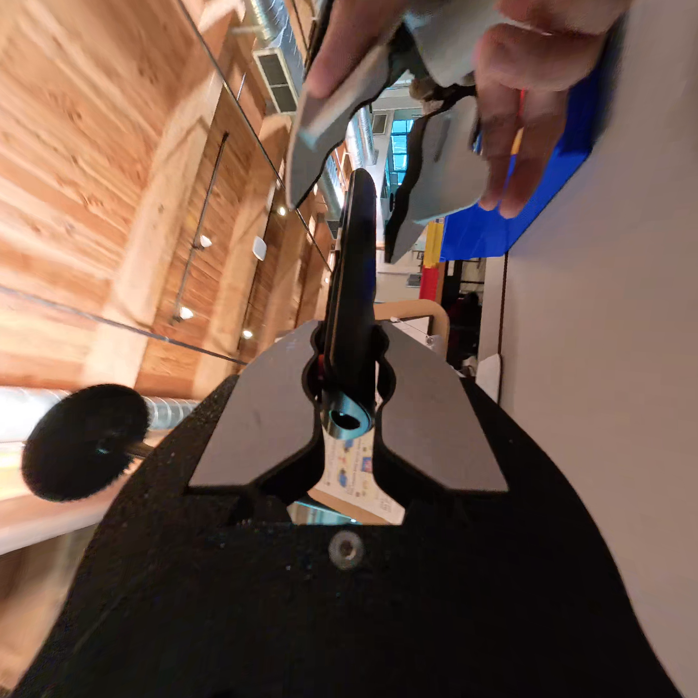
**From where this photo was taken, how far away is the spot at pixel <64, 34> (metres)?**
Around 2.006 metres

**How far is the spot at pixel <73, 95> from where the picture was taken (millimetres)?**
Around 2105 millimetres

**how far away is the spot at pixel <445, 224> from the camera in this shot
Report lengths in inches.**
Around 14.6 inches

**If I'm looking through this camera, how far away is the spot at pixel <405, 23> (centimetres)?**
Around 13.9 centimetres

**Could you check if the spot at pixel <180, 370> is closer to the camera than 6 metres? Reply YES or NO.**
YES

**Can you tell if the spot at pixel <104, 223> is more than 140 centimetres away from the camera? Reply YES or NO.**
YES

